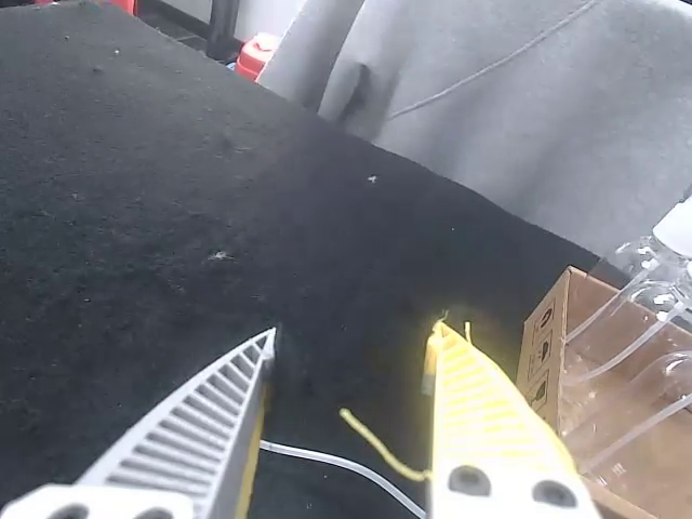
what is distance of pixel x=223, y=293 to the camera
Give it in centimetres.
About 27.5cm
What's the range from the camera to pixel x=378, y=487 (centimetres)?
About 21.1cm
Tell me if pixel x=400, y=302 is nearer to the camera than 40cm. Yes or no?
Yes
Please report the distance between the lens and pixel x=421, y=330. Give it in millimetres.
About 297mm
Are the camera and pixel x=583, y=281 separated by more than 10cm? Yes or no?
Yes
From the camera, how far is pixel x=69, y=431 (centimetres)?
About 20.2cm
